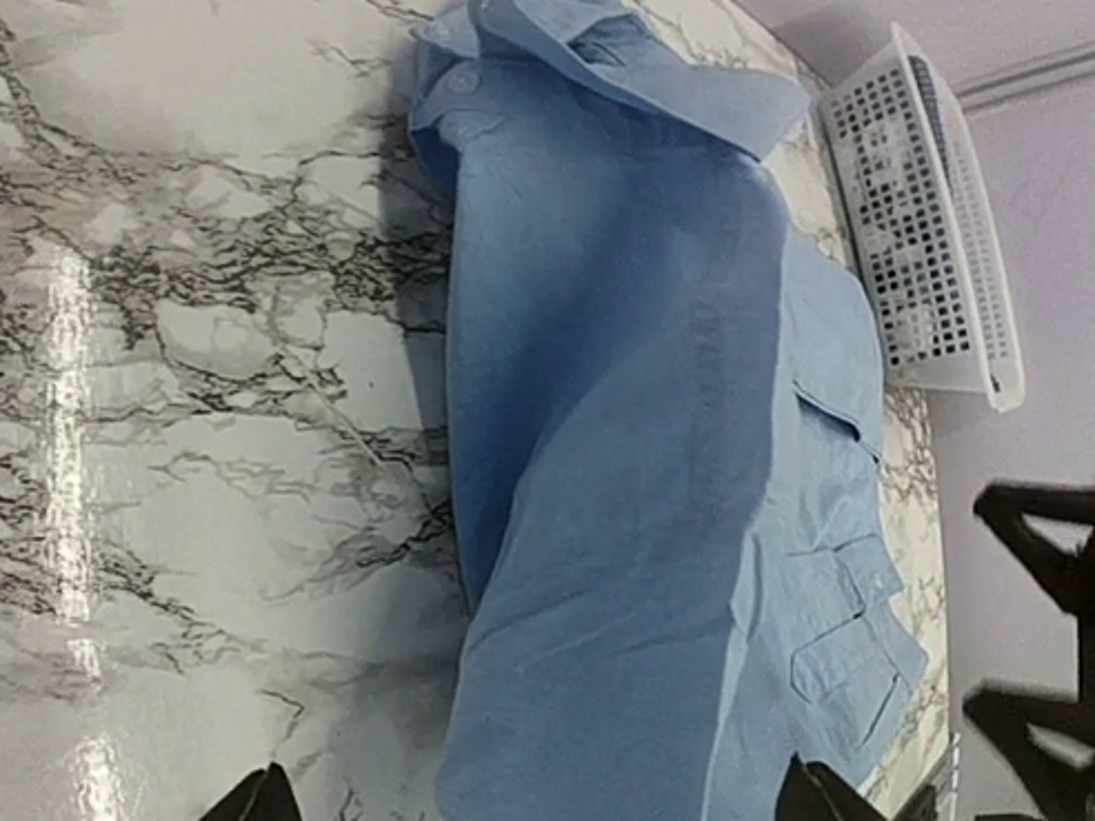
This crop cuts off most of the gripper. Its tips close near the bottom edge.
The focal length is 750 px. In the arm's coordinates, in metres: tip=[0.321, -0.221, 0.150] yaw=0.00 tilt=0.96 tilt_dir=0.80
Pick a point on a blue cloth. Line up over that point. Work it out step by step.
Blue cloth: at (667, 365)
Where the gripper would land: (193, 680)
Offset right in the image ≈ 0.087 m
Offset up in the image ≈ 0.087 m
Image right, in the arm's axes = (cos(yaw), sin(yaw)) = (cos(0.00), sin(0.00)) = (1.000, 0.000)
Image up, in the arm's axes = (-sin(yaw), cos(yaw)) = (0.000, 1.000)
Move = offset right × image right + offset up × image up = 0.087 × (1.000, 0.000) + 0.087 × (0.000, 1.000) = (0.087, 0.087) m
Target = tip + move = (0.321, -0.221) + (0.087, 0.087) = (0.408, -0.134) m
Distance to move = √(0.087² + 0.087²) = 0.123 m
Already lined up (within 0.02 m)? 0.123 ≥ 0.02, so no
